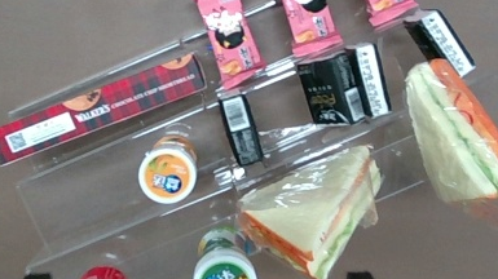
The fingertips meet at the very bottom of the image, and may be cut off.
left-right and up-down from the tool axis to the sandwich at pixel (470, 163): 8.1 inches to the right and 1.1 inches down
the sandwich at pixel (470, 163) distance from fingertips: 13.1 inches
